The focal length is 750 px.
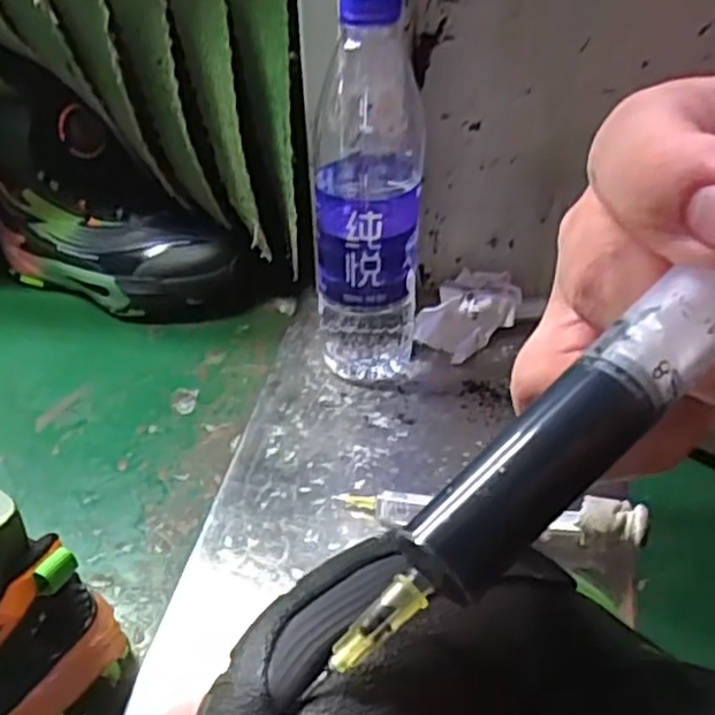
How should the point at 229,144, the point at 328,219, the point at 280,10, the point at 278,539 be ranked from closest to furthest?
the point at 278,539 < the point at 328,219 < the point at 280,10 < the point at 229,144

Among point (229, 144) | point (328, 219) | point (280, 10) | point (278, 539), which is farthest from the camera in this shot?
point (229, 144)

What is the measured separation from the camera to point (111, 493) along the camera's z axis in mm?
487

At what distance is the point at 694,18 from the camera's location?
506 millimetres

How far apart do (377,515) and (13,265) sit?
48.0 cm

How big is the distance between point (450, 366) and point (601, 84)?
193 millimetres

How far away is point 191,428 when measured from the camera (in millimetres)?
542

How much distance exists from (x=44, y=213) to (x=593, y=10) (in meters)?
0.450

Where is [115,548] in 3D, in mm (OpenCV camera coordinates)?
(-153, 121, 447)

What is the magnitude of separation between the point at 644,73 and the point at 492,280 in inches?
6.02

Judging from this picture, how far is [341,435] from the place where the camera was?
48.9 centimetres

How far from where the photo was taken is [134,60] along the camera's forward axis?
58.0 cm

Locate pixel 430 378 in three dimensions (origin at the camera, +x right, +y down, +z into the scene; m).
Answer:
(0.048, 0.020, 0.540)

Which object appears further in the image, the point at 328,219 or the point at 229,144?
the point at 229,144

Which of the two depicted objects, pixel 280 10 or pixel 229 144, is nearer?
pixel 280 10

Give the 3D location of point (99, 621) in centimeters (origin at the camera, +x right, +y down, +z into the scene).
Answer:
(-12.8, 13.1, 34.4)

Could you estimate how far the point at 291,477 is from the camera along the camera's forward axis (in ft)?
1.497

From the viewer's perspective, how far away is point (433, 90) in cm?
54.1

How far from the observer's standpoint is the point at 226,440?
53.2 cm

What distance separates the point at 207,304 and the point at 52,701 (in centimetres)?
40.0

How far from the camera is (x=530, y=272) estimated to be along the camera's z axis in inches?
23.59

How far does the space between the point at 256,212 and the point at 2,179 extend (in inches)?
10.53
